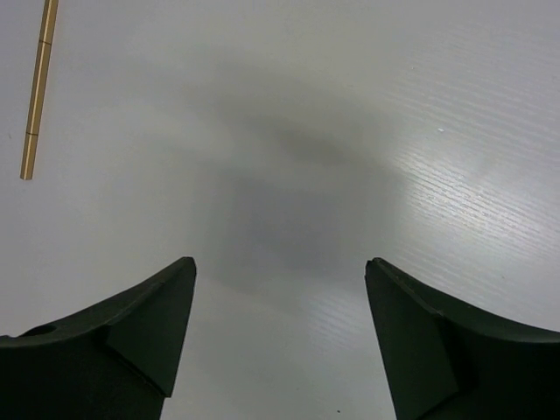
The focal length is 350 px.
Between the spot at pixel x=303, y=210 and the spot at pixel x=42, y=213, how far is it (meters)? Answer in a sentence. Measured in 3D, the distance from the spot at pixel x=42, y=213 to the spot at pixel x=303, y=210 is 0.229 m.
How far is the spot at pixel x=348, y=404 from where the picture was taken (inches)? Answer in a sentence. The z-distance from the camera to the spot at pixel x=348, y=404 is 10.0 in.
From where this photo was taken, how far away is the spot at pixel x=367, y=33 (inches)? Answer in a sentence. The distance from the camera to the spot at pixel x=367, y=33 is 8.5 in.
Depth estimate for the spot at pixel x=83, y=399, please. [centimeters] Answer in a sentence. The distance between the lens and the spot at pixel x=83, y=399 is 6.6 cm.
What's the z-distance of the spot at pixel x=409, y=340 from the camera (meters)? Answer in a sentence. The distance from the camera to the spot at pixel x=409, y=340 is 0.097 m.
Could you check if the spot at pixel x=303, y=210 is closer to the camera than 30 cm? Yes.
